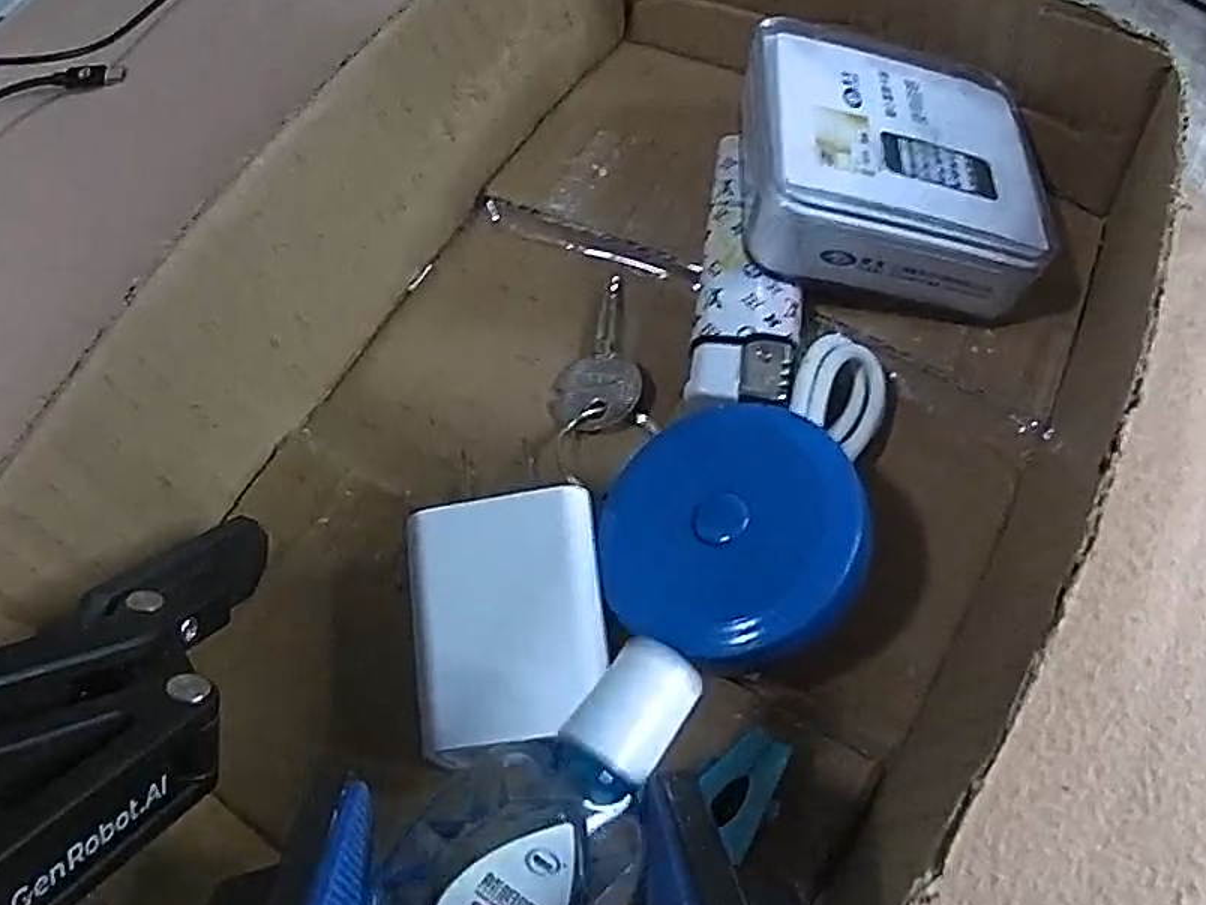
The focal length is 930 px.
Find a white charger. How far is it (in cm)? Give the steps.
Pixel: (510, 619)
Edge pixels: (415, 634), (603, 615)
Span in the image = √((603 − 415)² + (634 − 615)²) = 189 px
Actual span ≈ 3.4 cm
Depth = focal length × actual span ÷ span in the image = 930 × 3.4 ÷ 189 = 16.7 cm
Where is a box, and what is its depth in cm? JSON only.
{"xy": [893, 171], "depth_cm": 17.4}
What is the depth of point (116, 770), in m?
0.117
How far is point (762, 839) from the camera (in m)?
0.164
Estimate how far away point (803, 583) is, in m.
0.148
